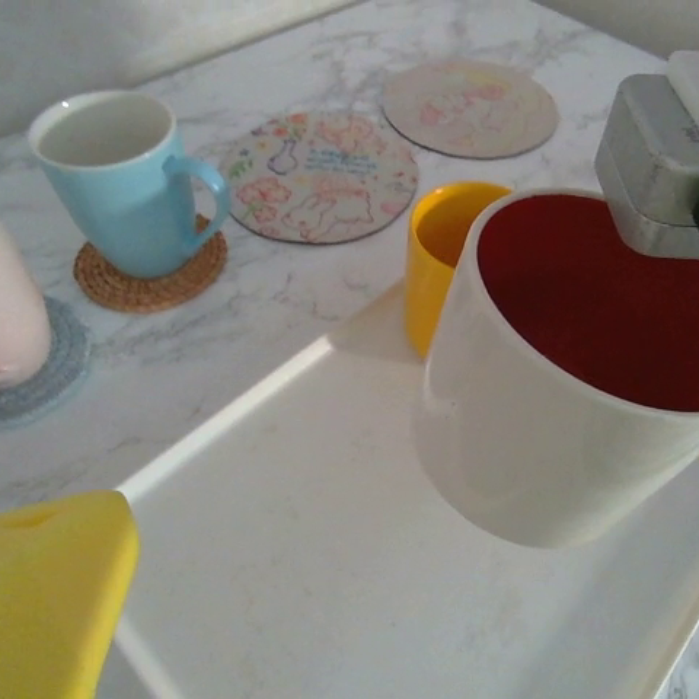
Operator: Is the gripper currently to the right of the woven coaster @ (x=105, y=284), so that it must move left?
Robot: yes
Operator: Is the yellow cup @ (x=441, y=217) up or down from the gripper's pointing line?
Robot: Move the gripper down.
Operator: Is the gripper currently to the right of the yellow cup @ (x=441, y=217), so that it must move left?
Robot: no
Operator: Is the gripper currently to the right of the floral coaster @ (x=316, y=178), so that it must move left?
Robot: yes
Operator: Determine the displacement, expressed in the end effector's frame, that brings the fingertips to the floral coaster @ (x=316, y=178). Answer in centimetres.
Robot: It's 9.5cm left, 4.4cm down and 43.3cm forward.
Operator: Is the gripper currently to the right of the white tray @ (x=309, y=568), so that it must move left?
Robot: yes
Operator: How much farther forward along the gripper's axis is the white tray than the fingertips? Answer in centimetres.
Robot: Approx. 13.4cm.
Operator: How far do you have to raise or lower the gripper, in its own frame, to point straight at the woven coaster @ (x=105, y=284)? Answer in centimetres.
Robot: It's 8.8cm down.
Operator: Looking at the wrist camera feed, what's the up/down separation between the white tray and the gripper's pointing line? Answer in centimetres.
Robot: I'd say 17.7cm down.
